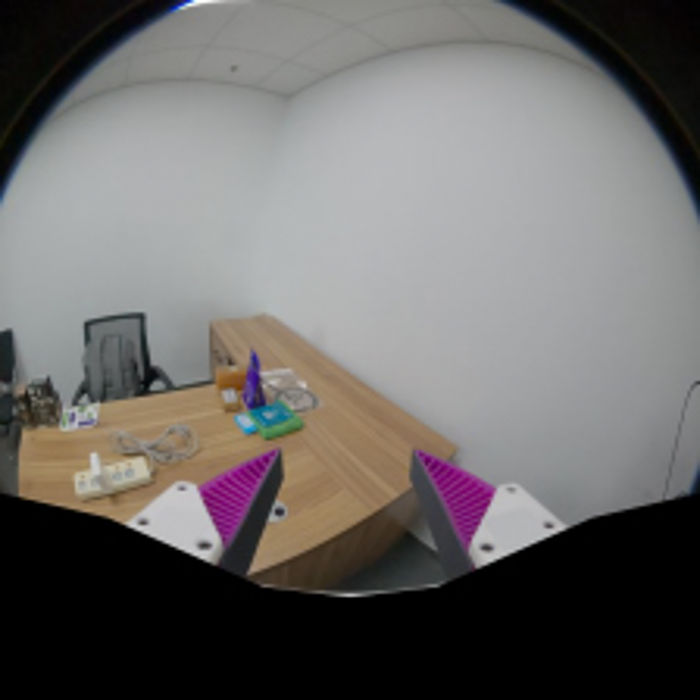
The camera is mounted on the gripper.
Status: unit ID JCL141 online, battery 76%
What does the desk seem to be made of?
It seems to be made of wood or a wood-look laminate.
Say the depth of the long wooden desk at (339, 407).
101.9 centimetres
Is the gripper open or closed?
The gripper is open.
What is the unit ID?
The unit ID is JCL141.
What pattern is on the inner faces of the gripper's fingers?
Ridges
